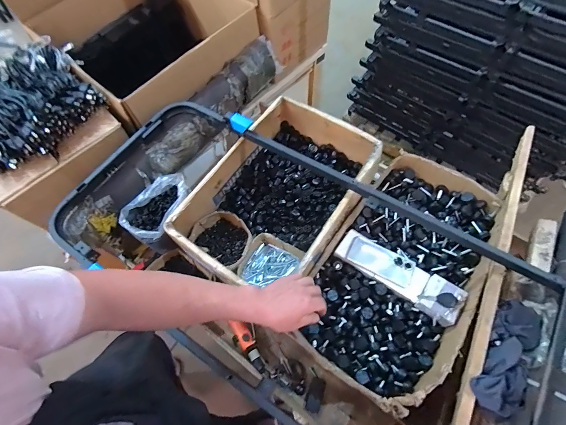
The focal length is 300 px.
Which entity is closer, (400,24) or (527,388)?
(527,388)

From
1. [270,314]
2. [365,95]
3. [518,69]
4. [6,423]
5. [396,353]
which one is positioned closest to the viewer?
[6,423]

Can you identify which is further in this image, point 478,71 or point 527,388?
point 478,71

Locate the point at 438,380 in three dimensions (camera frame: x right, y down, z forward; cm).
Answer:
(30.1, 32.6, 57.4)

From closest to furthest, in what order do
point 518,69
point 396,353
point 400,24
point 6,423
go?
1. point 6,423
2. point 396,353
3. point 518,69
4. point 400,24

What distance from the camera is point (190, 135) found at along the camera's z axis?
847mm

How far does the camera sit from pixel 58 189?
0.77 m

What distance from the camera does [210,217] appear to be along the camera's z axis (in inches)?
32.96

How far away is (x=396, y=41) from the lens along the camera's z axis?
4.300 ft

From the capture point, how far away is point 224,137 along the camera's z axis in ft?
3.78

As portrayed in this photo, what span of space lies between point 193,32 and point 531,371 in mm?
1455

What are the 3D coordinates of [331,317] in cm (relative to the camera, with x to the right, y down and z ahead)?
(12.1, 25.9, 73.0)

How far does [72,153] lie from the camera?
761 mm

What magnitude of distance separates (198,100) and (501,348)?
957mm

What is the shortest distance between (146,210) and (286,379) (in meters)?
0.58

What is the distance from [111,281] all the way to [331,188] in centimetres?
62.1

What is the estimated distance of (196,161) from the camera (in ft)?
3.83

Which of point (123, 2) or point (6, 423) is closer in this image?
point (6, 423)

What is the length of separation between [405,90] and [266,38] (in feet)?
3.55

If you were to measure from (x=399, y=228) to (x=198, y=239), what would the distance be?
0.56 meters

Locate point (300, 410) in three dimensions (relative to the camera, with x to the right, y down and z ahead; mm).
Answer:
(42, 479, 718)

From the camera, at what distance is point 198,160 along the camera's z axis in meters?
1.17

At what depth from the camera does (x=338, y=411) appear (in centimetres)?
71.7
